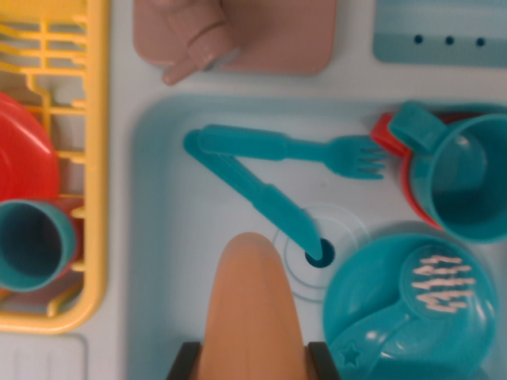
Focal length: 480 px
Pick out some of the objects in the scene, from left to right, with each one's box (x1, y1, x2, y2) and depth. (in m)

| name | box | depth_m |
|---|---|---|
| yellow dish rack | [0, 0, 109, 334] | 0.257 |
| red plate | [0, 93, 59, 201] | 0.274 |
| teal cup | [0, 200, 81, 291] | 0.262 |
| red cup | [46, 197, 84, 278] | 0.240 |
| brown toy faucet | [150, 0, 238, 86] | 0.168 |
| teal toy knife | [184, 130, 322, 260] | 0.287 |
| teal toy fork | [198, 125, 387, 180] | 0.280 |
| red cup | [370, 113, 478, 230] | 0.246 |
| teal cup | [389, 102, 507, 243] | 0.260 |

